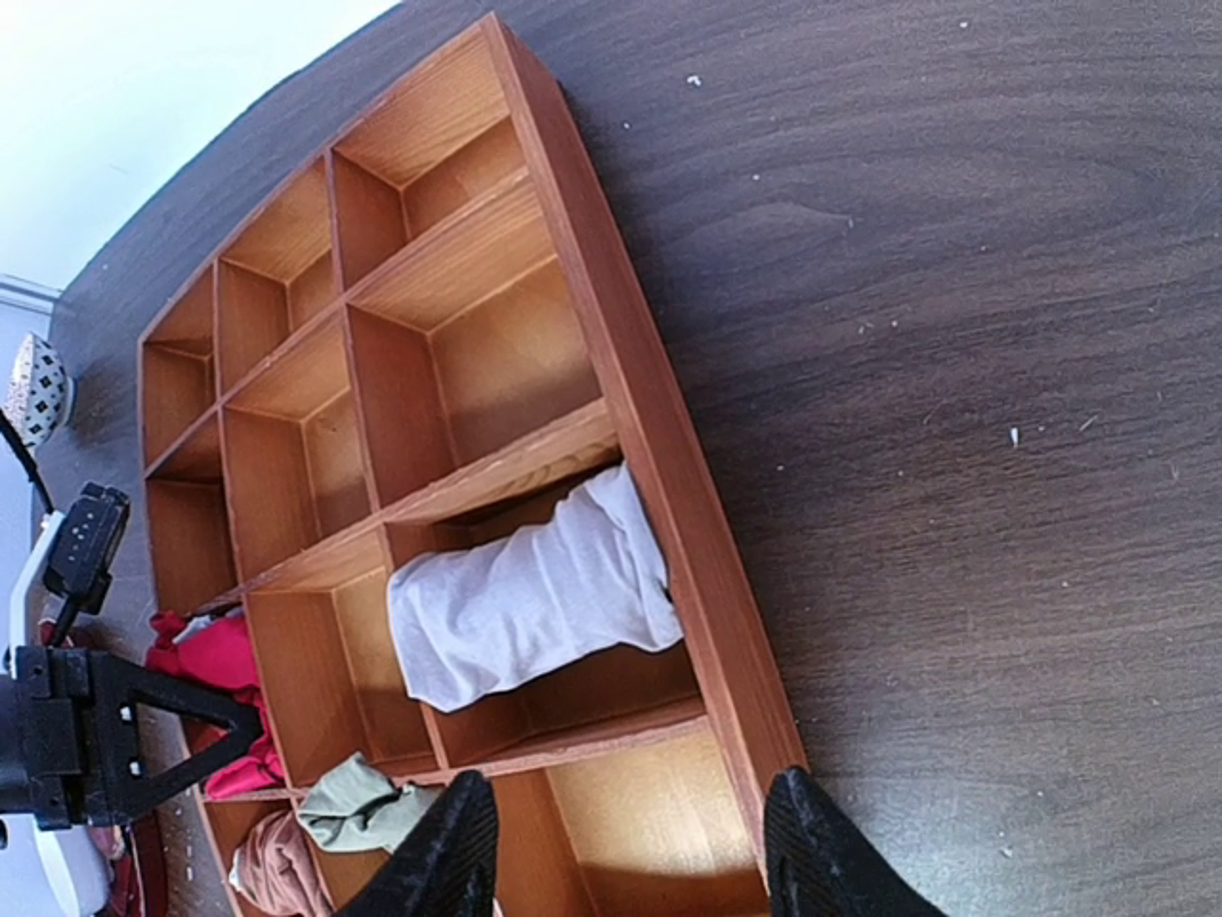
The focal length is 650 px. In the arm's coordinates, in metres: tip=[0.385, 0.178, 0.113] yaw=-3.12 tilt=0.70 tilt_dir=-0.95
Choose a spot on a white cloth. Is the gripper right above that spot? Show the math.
White cloth: at (489, 616)
Spot straight below the gripper: (730, 722)
Error right in the picture ≈ -0.065 m
Error up in the picture ≈ 0.024 m
Picture right, in the arm's axes = (cos(yaw), sin(yaw)) = (cos(-3.12), sin(-3.12)) = (-1.000, -0.022)
Picture up, in the arm's axes = (-sin(yaw), cos(yaw)) = (0.022, -1.000)
Move = error right × picture right + error up × picture up = -0.065 × (-1.000, -0.022) + 0.024 × (0.022, -1.000) = (0.066, -0.023) m
Target = tip + move = (0.385, 0.178) + (0.066, -0.023) = (0.451, 0.155) m
Distance to move = √(0.066² + (-0.023)²) = 0.070 m
Lined up (within 0.02 m)? 0.070 ≥ 0.02, so no
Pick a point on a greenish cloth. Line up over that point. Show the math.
Greenish cloth: at (354, 810)
Spot straight below the gripper: (730, 722)
Error right in the picture ≈ -0.120 m
Error up in the picture ≈ -0.044 m
Picture right, in the arm's axes = (cos(yaw), sin(yaw)) = (cos(-3.12), sin(-3.12)) = (-1.000, -0.022)
Picture up, in the arm's axes = (-sin(yaw), cos(yaw)) = (0.022, -1.000)
Move = error right × picture right + error up × picture up = -0.120 × (-1.000, -0.022) + (-0.044) × (0.022, -1.000) = (0.119, 0.047) m
Target = tip + move = (0.385, 0.178) + (0.119, 0.047) = (0.504, 0.225) m
Distance to move = √(0.119² + 0.047²) = 0.128 m
Lined up before the move (within 0.02 m)? 0.128 ≥ 0.02, so no
